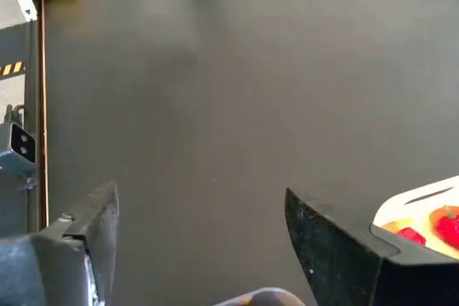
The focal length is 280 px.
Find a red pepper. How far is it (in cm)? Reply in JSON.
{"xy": [451, 228], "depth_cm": 24.2}
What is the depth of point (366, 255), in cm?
6.2
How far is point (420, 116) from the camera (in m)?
0.327
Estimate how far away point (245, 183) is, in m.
0.311
